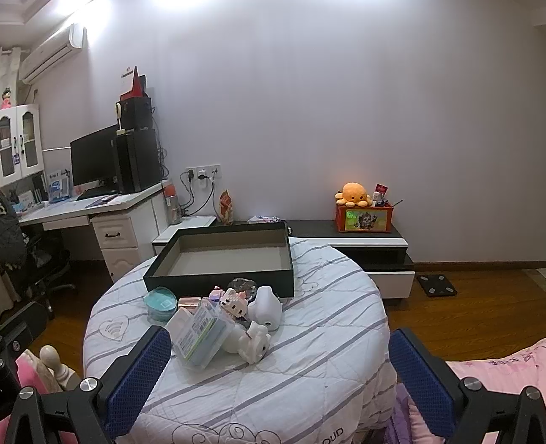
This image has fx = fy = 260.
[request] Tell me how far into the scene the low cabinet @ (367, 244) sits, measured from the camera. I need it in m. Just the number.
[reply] 1.340
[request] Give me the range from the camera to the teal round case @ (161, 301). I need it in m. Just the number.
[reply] 0.405
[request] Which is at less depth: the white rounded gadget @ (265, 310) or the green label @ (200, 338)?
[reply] green label
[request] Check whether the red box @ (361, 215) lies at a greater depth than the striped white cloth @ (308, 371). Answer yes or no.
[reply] Yes.
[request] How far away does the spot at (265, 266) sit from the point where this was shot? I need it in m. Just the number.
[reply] 0.560
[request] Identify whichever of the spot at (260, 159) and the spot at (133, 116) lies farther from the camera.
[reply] spot at (260, 159)
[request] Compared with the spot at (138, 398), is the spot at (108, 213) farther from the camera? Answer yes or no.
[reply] Yes.
